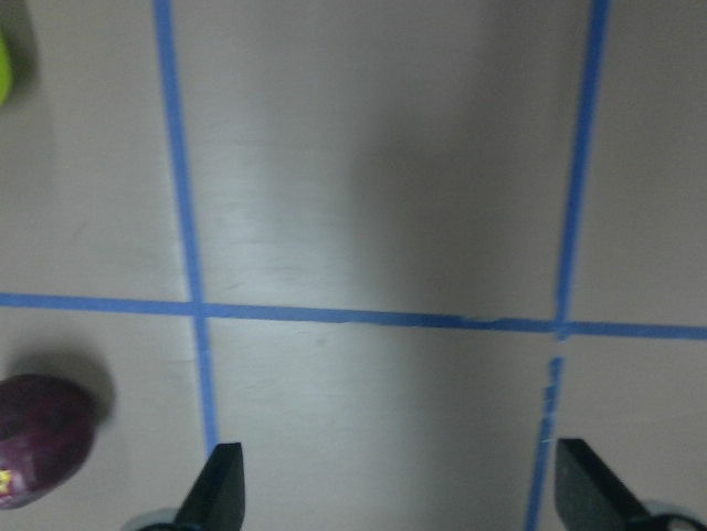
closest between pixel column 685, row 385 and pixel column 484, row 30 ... Pixel column 484, row 30.
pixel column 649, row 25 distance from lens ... 29.0cm.
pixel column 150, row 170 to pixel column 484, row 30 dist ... 21.2cm.
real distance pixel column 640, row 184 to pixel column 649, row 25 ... 9.0cm.
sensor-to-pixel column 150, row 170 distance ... 31.1cm.
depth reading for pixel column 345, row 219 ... 32.2cm.
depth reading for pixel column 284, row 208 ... 31.9cm.
